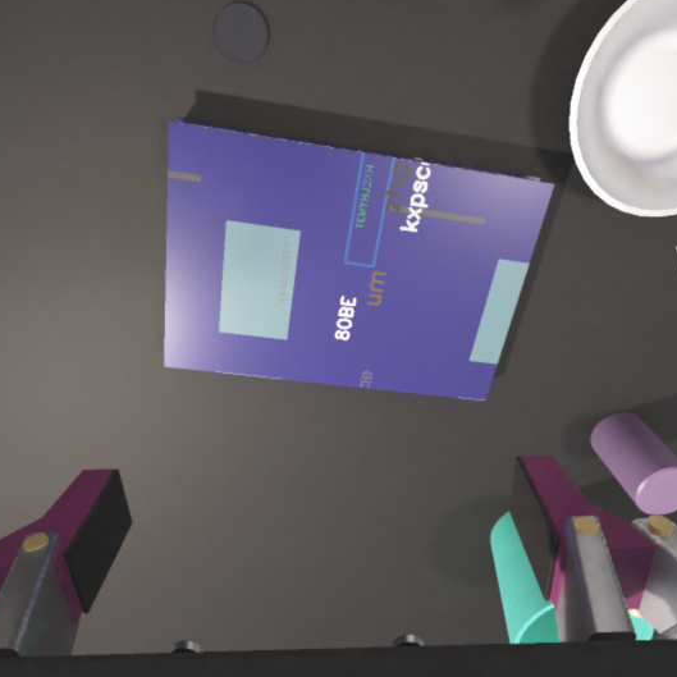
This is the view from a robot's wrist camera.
In the depth comparison of the bowl at [645, 104] and the cylinder at [643, 463], the closer one is the bowl.
The book at [342, 261] sits 29.1 centimetres from the camera.
As far as I can tell, the spot at [178, 44] is 26.0 centimetres from the camera.
